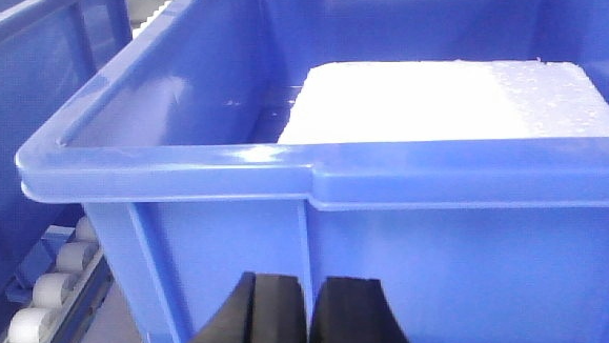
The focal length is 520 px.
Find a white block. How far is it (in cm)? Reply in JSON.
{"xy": [449, 99], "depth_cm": 41.9}
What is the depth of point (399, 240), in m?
0.21
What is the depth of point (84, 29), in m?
0.49
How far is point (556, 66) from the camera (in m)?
0.46
